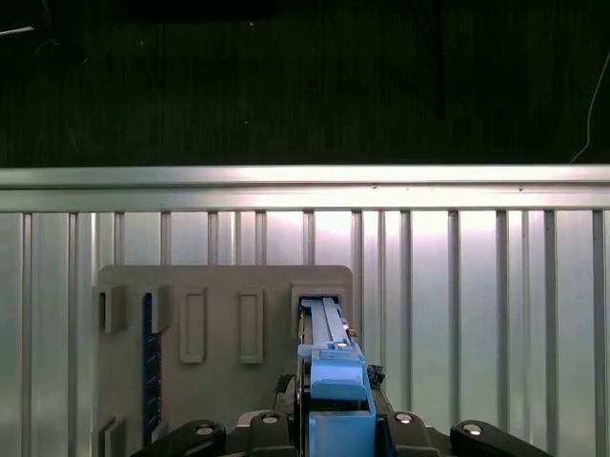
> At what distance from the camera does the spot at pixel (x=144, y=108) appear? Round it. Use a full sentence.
The distance between the lens and the spot at pixel (x=144, y=108) is 1.14 meters.
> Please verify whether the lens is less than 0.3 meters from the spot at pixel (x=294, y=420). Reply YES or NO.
YES
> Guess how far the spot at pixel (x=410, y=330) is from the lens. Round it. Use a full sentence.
The z-distance from the camera to the spot at pixel (x=410, y=330) is 0.31 meters.
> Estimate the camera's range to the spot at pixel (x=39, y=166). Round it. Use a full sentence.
The z-distance from the camera to the spot at pixel (x=39, y=166) is 1.14 meters.
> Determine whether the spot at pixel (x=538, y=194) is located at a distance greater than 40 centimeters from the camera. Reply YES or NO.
NO
